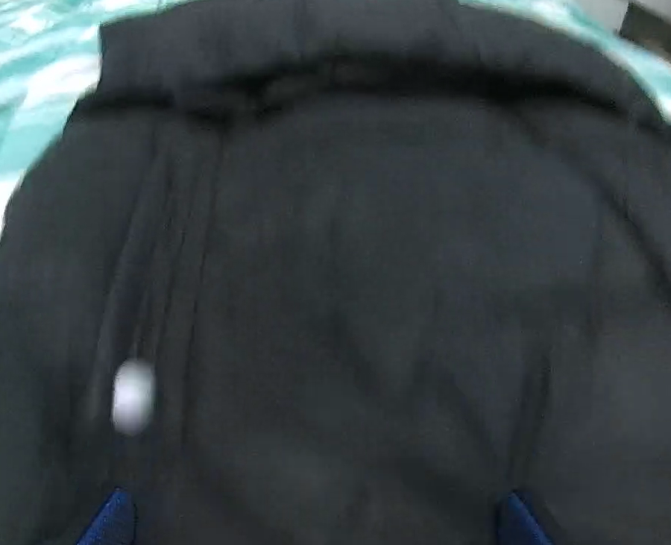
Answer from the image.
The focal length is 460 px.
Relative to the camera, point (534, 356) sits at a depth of 11.5 cm.
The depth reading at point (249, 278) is 13.1 cm.
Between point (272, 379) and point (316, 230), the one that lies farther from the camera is point (316, 230).
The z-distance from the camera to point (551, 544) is 7.2 cm.
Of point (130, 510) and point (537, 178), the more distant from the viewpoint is point (537, 178).
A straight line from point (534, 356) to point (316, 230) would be 7.6 cm long.
